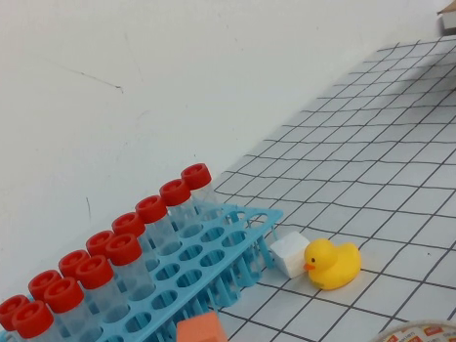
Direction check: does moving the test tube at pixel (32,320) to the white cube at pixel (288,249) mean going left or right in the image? right
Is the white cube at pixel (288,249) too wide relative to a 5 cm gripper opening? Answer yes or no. no
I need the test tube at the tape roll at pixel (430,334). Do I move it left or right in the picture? right
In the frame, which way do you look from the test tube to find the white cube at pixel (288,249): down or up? up
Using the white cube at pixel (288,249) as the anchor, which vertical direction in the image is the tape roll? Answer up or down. down
